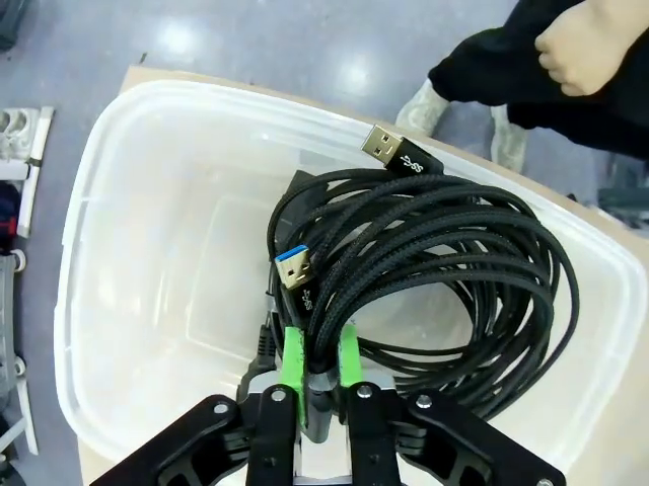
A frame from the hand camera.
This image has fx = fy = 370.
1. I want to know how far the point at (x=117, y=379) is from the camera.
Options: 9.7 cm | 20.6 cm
20.6 cm
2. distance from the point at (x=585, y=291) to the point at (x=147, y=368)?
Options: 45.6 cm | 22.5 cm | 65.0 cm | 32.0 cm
32.0 cm
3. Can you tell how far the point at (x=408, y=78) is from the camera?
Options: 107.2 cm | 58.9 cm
107.2 cm
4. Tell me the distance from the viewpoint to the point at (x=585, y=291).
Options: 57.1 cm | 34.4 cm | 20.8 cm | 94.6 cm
20.8 cm
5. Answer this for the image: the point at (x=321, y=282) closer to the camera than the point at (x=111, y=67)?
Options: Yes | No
Yes
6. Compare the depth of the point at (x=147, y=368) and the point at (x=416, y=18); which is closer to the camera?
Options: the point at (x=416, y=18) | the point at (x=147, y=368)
the point at (x=147, y=368)
